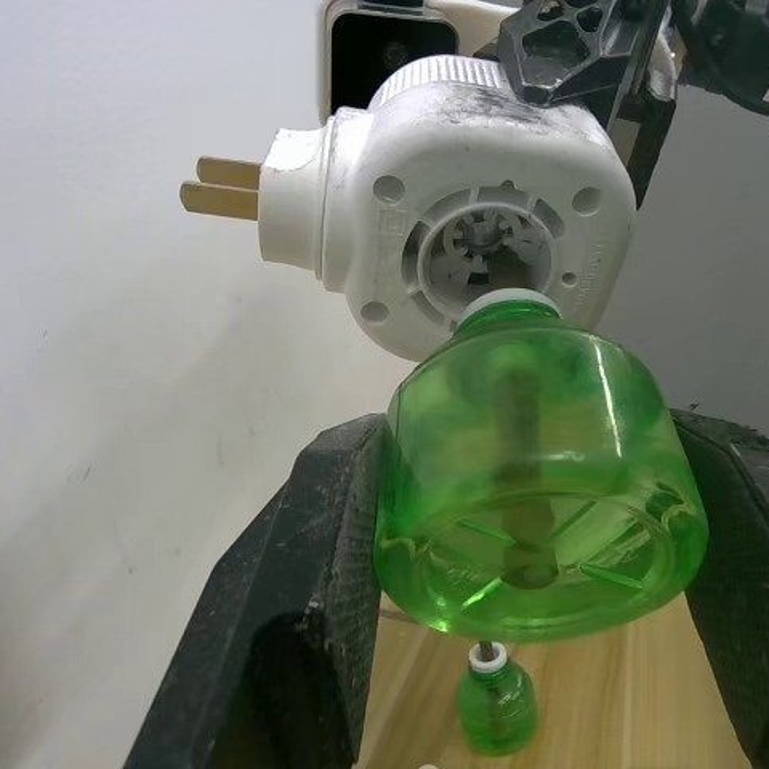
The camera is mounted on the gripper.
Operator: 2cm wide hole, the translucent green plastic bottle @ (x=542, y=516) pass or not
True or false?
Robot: false
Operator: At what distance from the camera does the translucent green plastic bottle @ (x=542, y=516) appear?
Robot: 7.5cm
